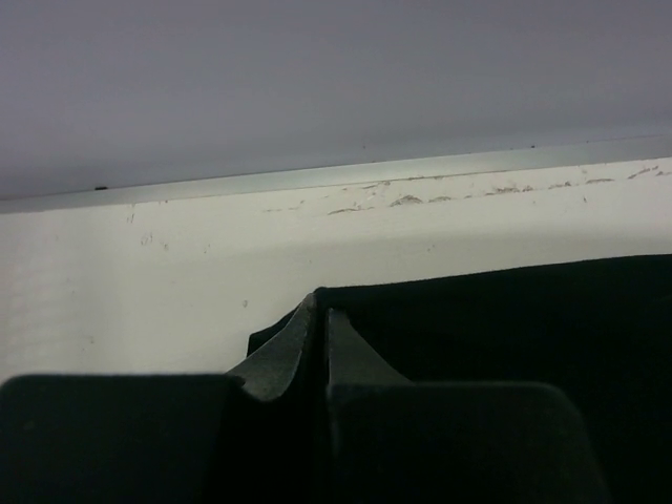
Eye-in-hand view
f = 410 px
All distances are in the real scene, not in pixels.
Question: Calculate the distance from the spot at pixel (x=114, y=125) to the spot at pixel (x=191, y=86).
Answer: 5.7 cm

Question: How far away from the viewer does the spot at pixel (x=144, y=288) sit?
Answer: 24.4 cm

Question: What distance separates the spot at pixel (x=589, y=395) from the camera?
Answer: 22.8 cm

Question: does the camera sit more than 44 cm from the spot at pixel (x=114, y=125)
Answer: nope

